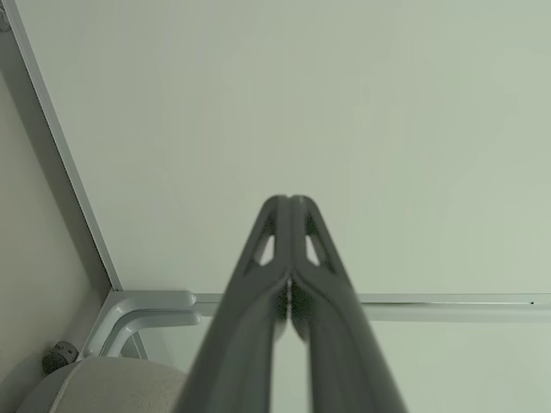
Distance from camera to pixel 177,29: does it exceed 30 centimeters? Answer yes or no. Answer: Yes.
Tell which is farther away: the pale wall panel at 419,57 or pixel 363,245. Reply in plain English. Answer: pixel 363,245
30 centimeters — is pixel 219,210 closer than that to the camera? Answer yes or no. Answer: No.
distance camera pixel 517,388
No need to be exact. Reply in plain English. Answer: 106 centimeters, roughly.
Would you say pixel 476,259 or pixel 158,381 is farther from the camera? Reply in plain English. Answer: Pixel 476,259 is the more distant one.
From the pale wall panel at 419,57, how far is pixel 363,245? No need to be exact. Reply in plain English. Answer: About 36 centimeters, straight-line.
